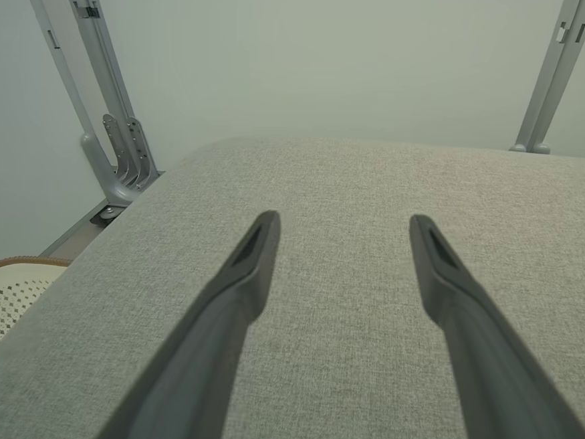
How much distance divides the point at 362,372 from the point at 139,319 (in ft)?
0.529

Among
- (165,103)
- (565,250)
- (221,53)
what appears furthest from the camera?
(165,103)

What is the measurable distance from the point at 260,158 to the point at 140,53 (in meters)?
0.544

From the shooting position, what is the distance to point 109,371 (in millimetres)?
222

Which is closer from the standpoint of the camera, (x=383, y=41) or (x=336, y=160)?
(x=336, y=160)

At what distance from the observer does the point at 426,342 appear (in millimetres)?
207

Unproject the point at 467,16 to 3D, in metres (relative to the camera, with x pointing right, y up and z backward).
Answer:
(0.330, 0.386, -0.564)

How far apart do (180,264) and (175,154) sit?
26.98 inches

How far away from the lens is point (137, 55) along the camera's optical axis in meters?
0.764

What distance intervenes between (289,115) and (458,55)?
0.383 metres

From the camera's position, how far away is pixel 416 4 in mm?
575

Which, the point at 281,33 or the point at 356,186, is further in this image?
the point at 281,33

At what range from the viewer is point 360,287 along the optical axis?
0.245 m

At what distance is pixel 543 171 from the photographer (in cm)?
35.5

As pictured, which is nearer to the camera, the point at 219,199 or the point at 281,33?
the point at 219,199

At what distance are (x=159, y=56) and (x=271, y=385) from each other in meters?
0.776

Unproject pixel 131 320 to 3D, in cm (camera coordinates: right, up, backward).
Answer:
(-11.5, -7.2, -25.0)

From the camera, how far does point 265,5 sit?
0.640 metres

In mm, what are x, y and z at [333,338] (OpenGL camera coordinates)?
(27, -79, -218)

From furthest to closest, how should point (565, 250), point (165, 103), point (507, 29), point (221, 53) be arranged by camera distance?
point (165, 103)
point (221, 53)
point (507, 29)
point (565, 250)

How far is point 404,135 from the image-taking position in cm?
72.9

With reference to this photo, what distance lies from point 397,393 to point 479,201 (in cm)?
21.1

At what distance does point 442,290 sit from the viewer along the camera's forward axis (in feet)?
0.243
